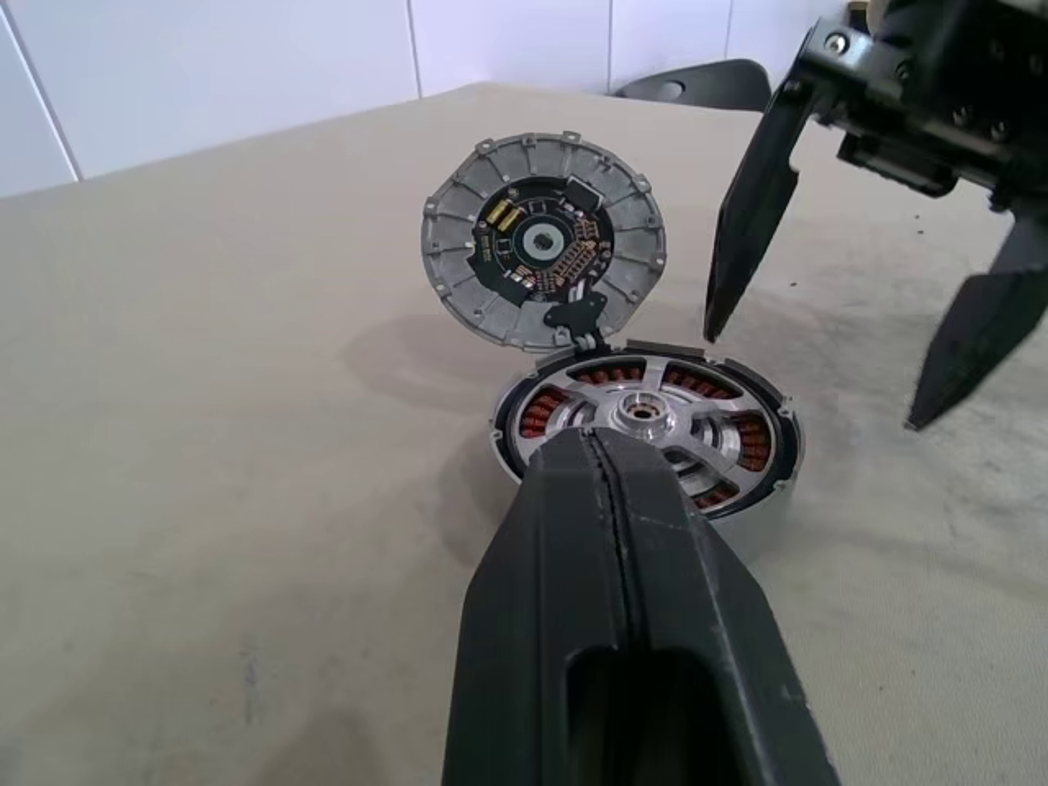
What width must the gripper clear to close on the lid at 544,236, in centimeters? 7.7 cm.
